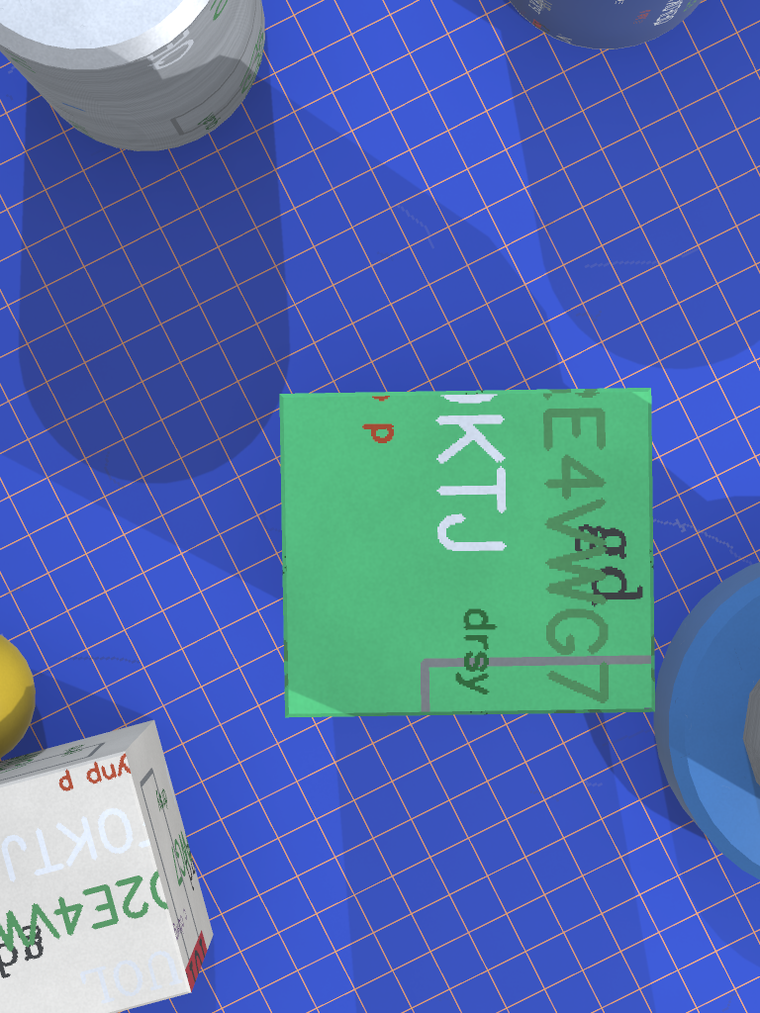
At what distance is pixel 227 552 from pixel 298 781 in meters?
0.075

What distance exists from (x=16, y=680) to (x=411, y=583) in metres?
0.202

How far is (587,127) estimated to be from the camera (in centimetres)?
50.3

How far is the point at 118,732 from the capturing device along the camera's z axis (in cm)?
49.9

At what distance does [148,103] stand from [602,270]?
15.1 cm

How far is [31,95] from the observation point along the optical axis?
0.504 metres

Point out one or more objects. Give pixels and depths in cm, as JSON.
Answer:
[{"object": "box", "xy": [467, 552], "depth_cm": 31.2}]

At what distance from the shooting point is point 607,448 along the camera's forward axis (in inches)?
12.27

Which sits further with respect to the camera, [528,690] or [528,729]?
[528,729]

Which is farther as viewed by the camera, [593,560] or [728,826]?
[728,826]

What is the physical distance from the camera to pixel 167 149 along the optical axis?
19.83 inches

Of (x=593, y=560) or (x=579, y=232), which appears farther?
(x=579, y=232)

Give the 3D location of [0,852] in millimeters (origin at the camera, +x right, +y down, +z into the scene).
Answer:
(-106, 96, 451)

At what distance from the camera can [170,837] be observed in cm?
48.2

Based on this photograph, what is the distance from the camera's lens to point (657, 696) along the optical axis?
49.7 cm

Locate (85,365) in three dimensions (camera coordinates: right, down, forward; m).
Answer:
(-0.092, -0.044, 0.505)

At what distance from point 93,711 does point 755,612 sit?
0.675 ft

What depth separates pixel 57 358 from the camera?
505mm
